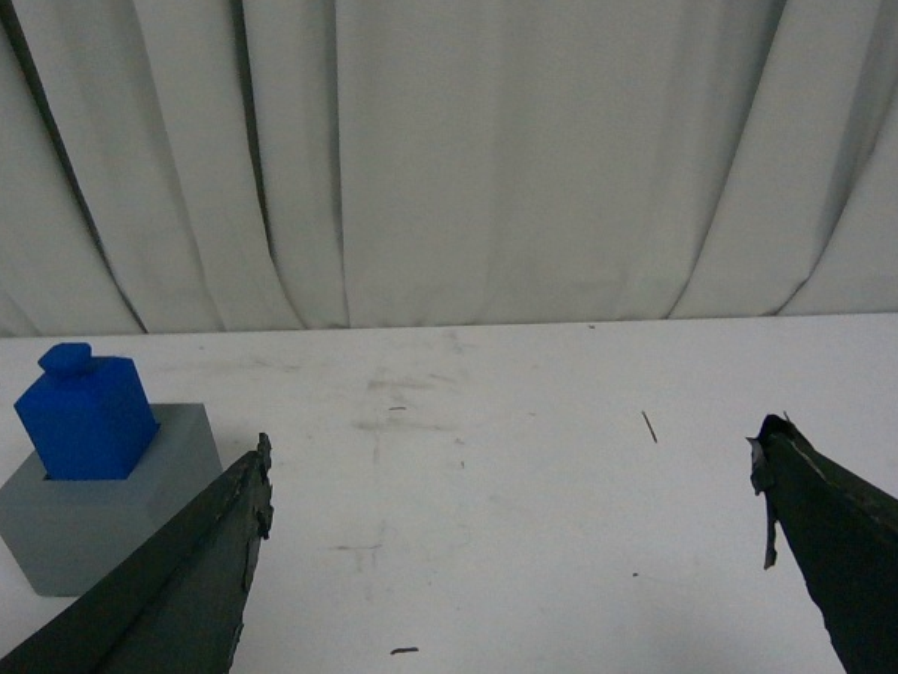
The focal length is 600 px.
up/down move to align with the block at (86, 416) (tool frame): Down: 131 millimetres.
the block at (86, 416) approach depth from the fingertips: 168 millimetres.
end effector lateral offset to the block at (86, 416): Left: 194 millimetres.
